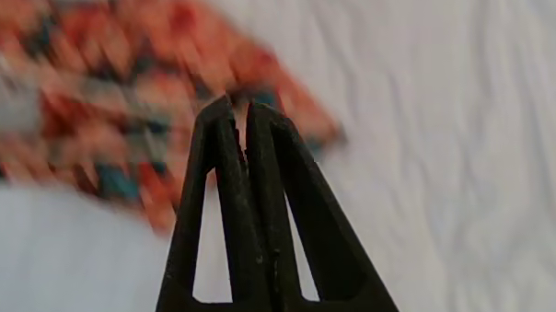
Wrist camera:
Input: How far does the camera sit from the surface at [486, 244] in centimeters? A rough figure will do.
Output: The depth is 64 centimeters.
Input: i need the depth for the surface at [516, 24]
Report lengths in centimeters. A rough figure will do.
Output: Its depth is about 65 centimeters.
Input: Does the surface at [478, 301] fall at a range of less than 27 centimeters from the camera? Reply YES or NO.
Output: NO
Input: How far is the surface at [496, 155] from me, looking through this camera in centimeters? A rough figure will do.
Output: Roughly 64 centimeters from the viewpoint.
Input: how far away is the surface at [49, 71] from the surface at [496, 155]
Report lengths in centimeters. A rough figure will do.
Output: Looks like 53 centimeters.
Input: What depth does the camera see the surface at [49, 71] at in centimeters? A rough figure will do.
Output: Approximately 72 centimeters.
